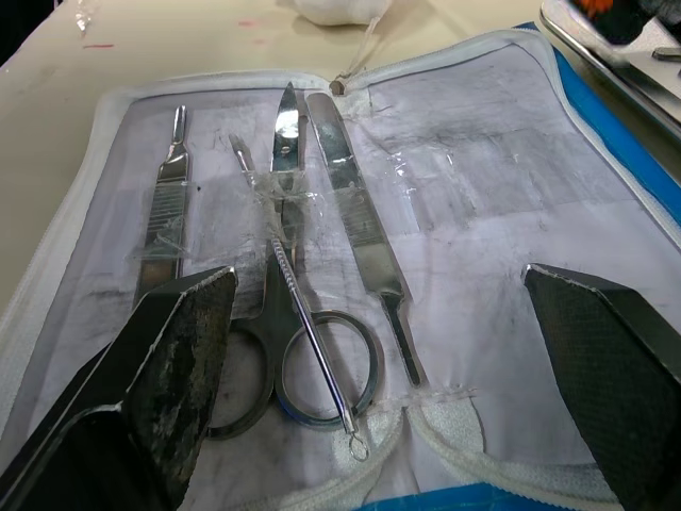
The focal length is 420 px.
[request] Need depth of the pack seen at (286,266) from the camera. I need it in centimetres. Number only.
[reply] 10.9
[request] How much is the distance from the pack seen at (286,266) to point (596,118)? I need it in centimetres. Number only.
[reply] 11.6
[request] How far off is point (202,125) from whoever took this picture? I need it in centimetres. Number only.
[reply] 15.8
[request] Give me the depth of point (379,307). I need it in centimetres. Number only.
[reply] 10.0
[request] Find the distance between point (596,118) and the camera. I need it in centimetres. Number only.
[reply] 13.9
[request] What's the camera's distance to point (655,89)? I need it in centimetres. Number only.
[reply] 15.7
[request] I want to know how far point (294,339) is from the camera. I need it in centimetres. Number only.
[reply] 9.6
